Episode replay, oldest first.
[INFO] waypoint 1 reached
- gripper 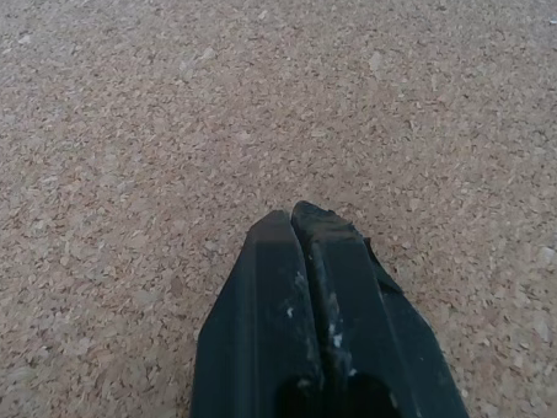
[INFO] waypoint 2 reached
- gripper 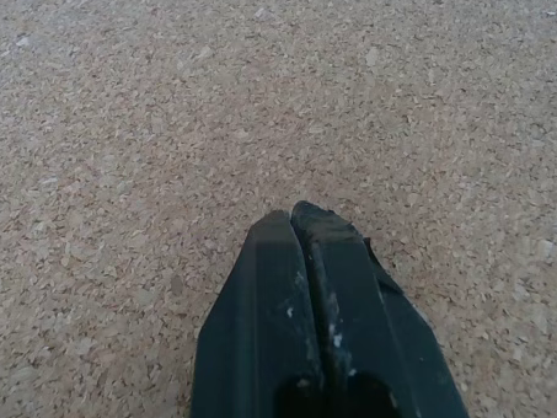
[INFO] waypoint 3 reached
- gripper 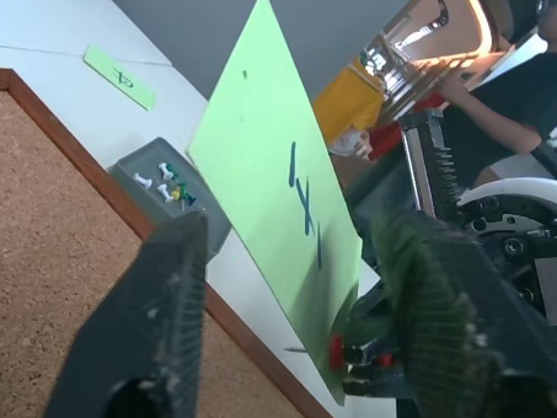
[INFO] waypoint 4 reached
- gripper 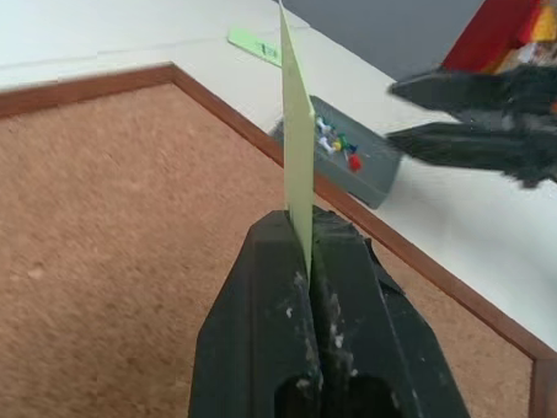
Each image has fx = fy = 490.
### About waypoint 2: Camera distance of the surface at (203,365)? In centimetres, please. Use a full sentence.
From where the picture was taken, the surface at (203,365) is about 6.7cm away.

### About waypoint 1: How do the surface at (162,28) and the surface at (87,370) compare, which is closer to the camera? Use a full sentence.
Of the surface at (162,28) and the surface at (87,370), the shallower in depth is the surface at (87,370).

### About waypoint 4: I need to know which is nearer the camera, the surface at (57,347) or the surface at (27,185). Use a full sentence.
Of the two, the surface at (57,347) and the surface at (27,185), the one nearest the camera is the surface at (57,347).

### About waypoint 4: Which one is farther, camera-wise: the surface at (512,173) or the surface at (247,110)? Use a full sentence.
For the surface at (512,173) versus the surface at (247,110), the deeper object is the surface at (247,110).

